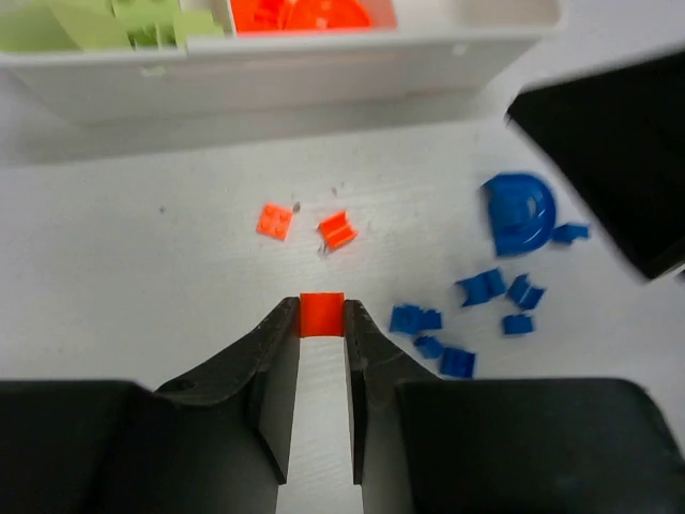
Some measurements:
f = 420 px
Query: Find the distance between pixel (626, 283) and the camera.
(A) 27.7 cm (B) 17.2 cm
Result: (A)
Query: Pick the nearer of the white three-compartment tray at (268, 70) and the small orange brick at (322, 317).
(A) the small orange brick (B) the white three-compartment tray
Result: (A)
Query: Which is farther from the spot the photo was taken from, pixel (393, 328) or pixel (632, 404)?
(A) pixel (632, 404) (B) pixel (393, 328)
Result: (B)
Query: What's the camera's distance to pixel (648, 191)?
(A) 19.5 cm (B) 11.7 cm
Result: (B)
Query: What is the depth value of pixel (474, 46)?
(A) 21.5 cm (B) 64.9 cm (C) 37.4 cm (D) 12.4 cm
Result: (A)
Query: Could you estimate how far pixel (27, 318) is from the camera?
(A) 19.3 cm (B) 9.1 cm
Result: (A)
